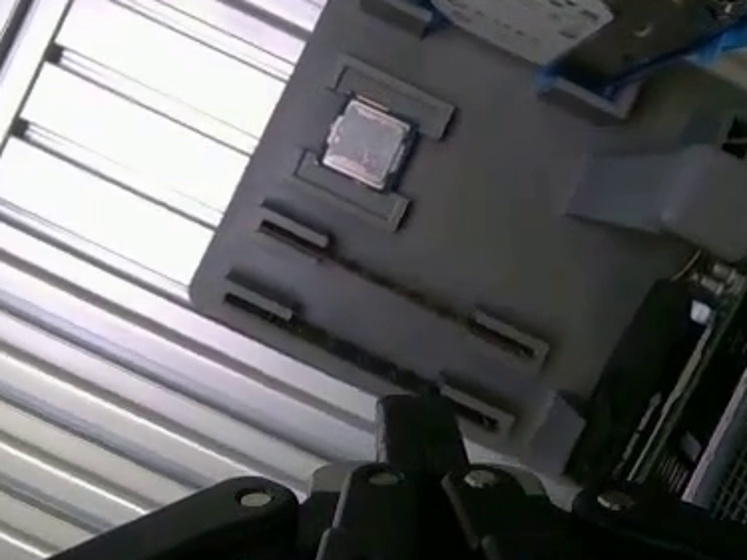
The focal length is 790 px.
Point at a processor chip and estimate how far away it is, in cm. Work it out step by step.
Pixel: (369, 140)
Opposite edges: (331, 126), (402, 162)
Apparent size = √((402 − 331)² + (162 − 126)²) = 80 px
True size ≈ 3.6 cm
Distance from the camera = focal length × true size / apparent size = 790 × 3.6 / 80 = 35.5 cm
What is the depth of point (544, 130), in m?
0.369
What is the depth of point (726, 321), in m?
0.297
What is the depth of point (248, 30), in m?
0.374
